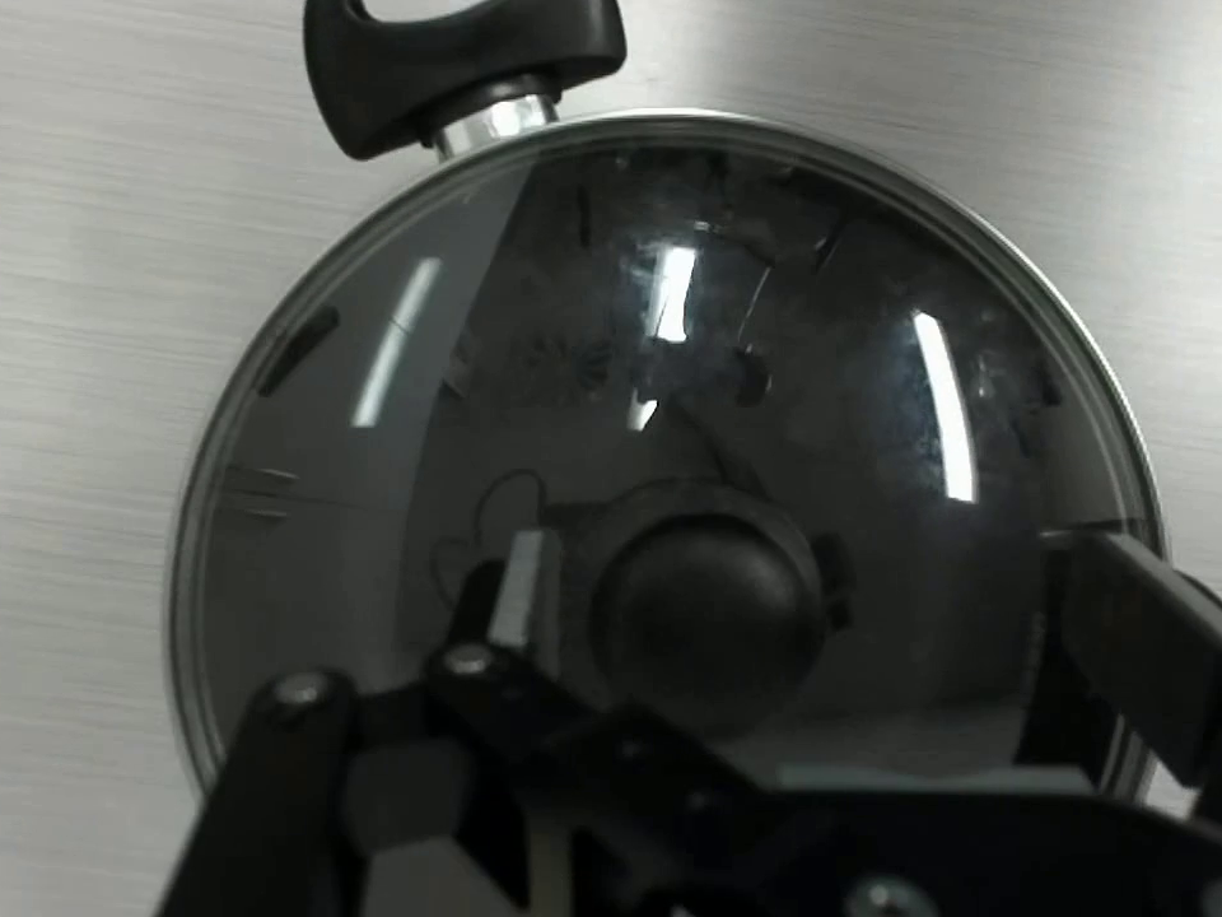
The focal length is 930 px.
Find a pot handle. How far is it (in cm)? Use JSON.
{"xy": [453, 70], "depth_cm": 24.2}
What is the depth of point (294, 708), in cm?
10.3
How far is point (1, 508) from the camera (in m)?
0.34
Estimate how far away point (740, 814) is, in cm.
8.5
